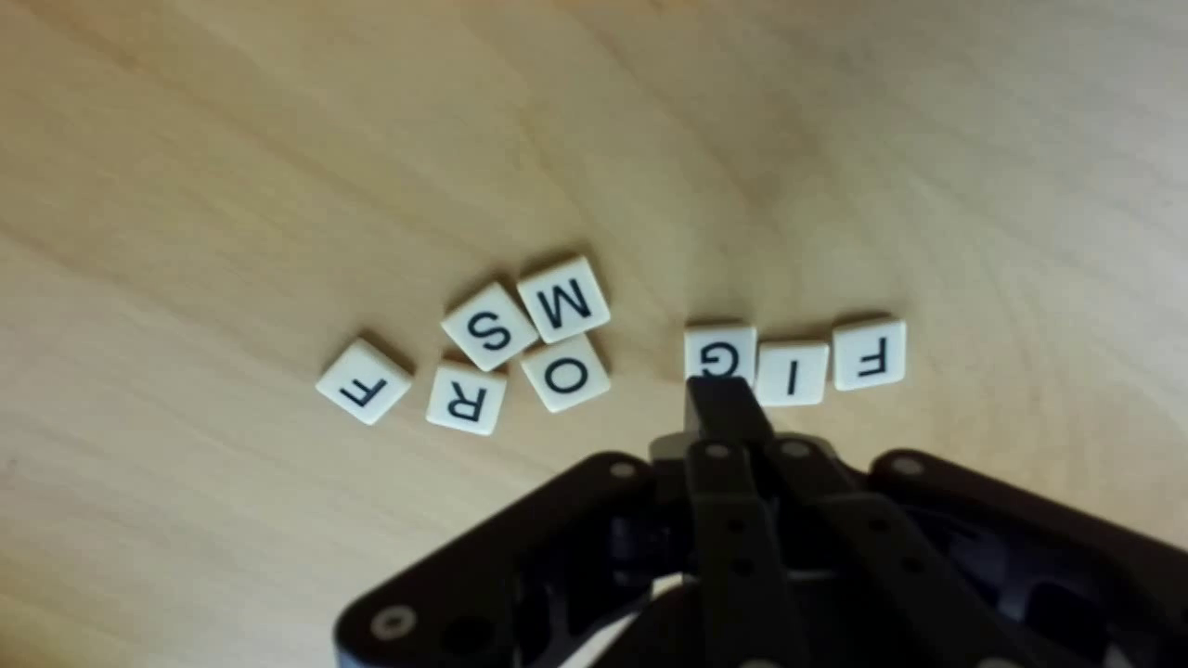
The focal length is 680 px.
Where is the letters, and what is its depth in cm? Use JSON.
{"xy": [565, 373], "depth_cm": 17.8}
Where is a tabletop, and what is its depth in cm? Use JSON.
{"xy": [278, 186], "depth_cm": 15.7}
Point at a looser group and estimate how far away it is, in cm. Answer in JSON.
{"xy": [490, 329], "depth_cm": 17.2}
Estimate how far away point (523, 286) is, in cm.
16.7
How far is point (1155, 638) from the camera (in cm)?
8.7
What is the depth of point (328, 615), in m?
0.223
